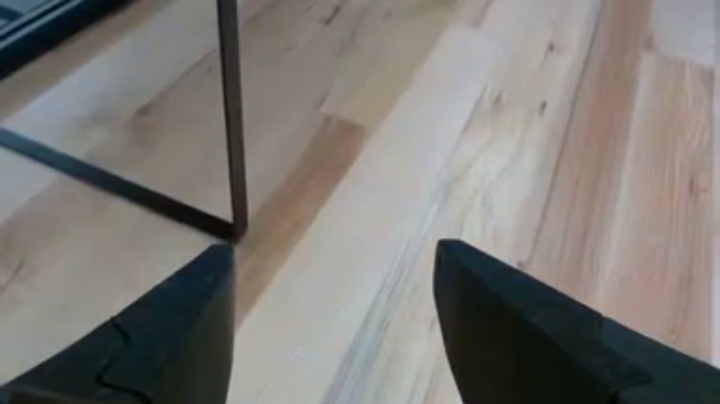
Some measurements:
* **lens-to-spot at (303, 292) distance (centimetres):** 27
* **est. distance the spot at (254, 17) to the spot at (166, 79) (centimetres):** 10
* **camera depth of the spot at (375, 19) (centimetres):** 45
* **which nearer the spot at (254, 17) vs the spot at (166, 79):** spot at (166, 79)
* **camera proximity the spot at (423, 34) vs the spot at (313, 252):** spot at (313, 252)
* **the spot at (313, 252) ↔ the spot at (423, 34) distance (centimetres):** 22
